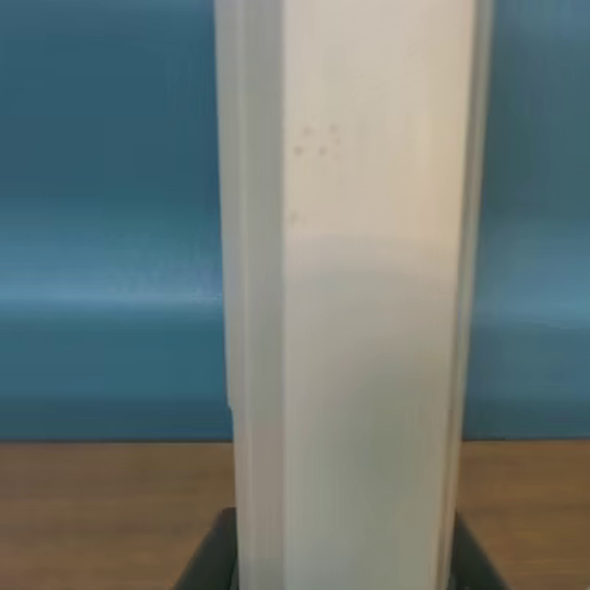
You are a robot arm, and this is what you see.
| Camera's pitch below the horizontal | 26° |
